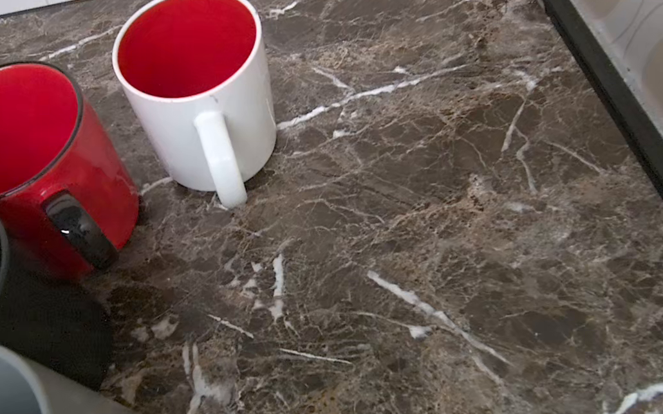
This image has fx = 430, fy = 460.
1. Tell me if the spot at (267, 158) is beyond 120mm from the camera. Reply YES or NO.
YES
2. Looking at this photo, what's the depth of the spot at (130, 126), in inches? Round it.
12
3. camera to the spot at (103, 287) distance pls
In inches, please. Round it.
10
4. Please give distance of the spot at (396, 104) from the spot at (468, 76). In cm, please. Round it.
6
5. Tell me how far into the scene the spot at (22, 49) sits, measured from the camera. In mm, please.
364
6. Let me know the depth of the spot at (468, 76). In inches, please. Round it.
13
